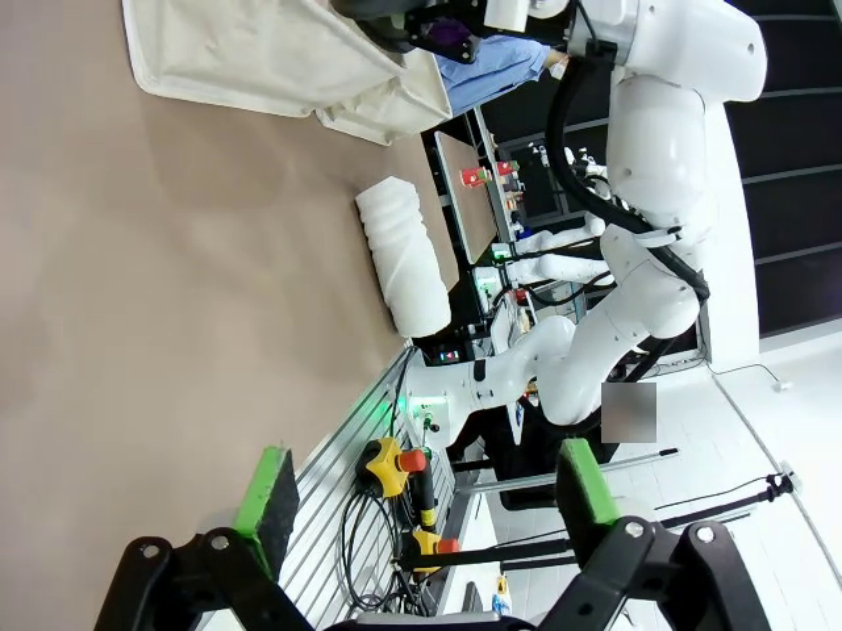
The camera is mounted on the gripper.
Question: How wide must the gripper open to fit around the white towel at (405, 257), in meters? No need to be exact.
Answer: Roughly 0.08 meters

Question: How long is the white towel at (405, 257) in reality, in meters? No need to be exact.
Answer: Roughly 0.21 meters

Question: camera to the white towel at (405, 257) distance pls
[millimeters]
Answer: Roughly 607 millimeters

